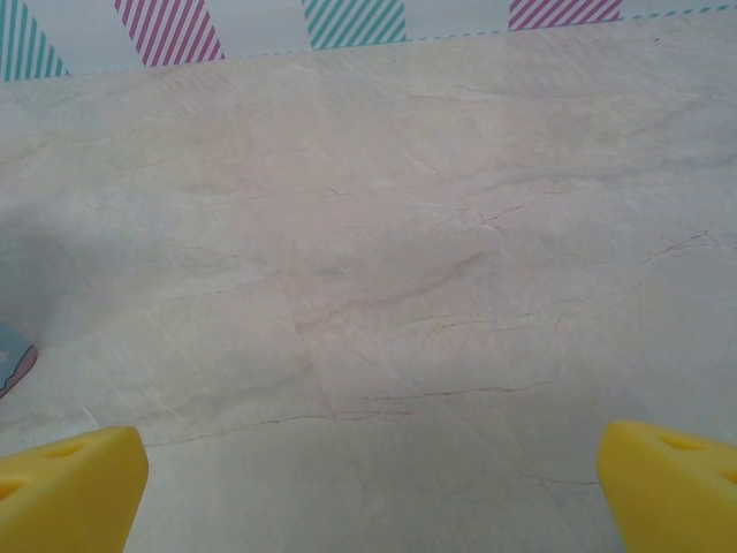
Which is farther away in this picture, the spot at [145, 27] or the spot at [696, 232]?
The spot at [145, 27].
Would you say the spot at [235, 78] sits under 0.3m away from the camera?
No.
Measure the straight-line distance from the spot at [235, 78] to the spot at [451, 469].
0.352m.
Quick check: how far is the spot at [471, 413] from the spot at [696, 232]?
0.140m.
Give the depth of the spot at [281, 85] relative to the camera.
0.360m.
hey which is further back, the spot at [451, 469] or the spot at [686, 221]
The spot at [686, 221].
